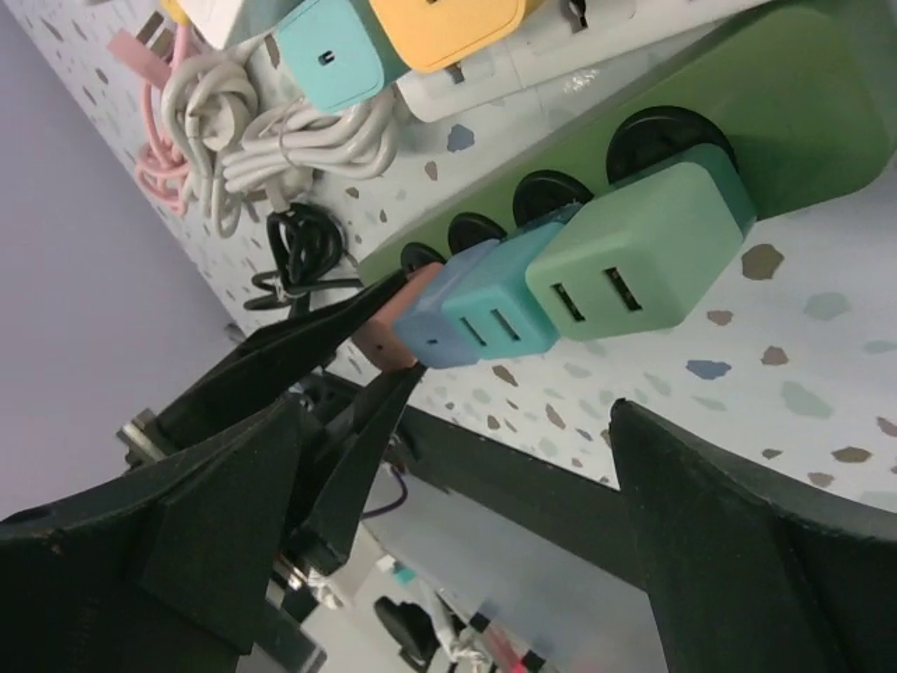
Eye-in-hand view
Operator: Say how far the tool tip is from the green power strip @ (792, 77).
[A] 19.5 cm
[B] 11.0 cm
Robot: B
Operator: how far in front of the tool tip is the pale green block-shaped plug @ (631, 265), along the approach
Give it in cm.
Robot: 0.8 cm.
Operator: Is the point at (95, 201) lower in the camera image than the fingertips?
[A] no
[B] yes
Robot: A
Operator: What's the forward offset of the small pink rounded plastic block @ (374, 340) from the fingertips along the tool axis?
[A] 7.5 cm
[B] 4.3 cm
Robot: A
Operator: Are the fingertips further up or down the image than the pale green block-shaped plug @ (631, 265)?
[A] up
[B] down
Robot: B
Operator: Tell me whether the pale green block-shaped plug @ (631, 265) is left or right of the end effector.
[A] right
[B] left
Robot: A
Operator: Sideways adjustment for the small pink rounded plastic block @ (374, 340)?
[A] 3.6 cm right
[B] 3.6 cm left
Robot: B
